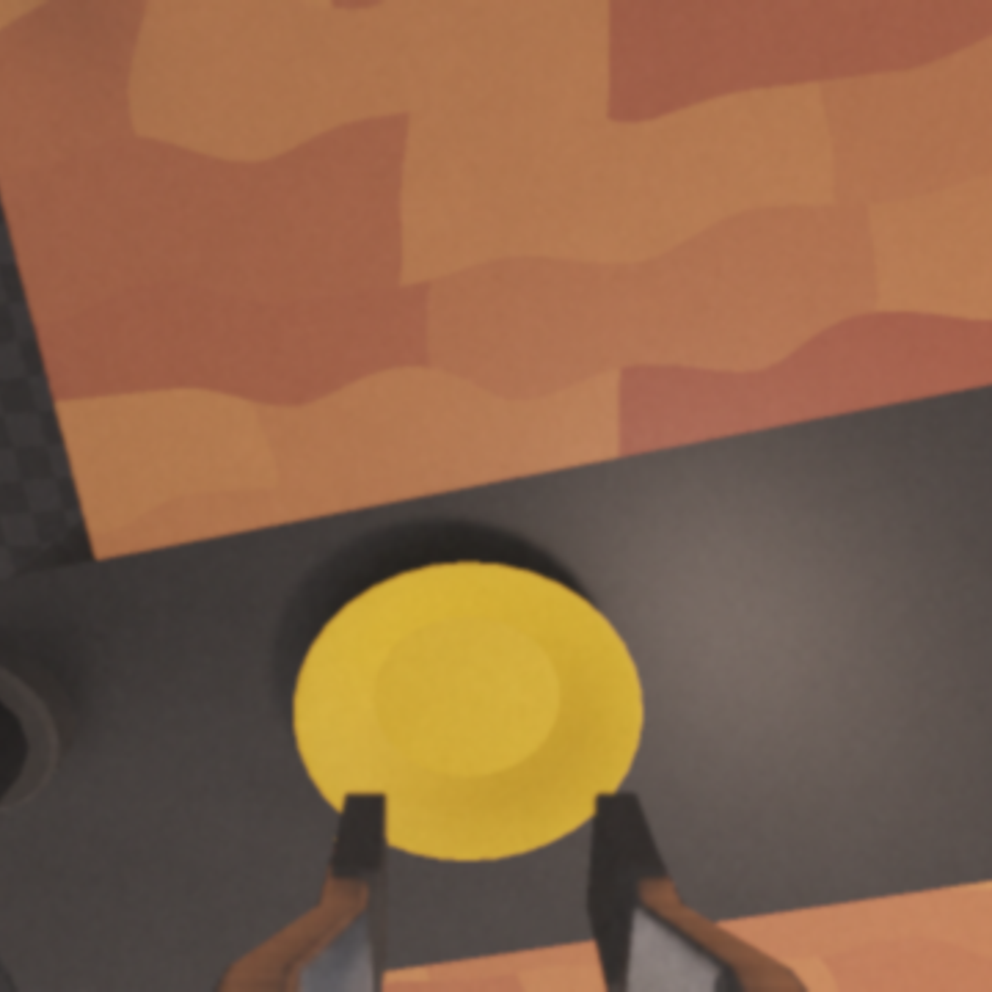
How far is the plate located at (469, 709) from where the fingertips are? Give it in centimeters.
24.4 cm
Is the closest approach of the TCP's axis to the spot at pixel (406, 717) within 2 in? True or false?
False
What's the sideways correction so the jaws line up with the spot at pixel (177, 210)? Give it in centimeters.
11.2 cm left
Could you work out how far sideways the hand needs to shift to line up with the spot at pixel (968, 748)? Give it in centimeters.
25.8 cm right
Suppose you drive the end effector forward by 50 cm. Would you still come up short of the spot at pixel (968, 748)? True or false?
False
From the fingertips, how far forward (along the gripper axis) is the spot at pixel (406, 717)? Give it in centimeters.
21.8 cm
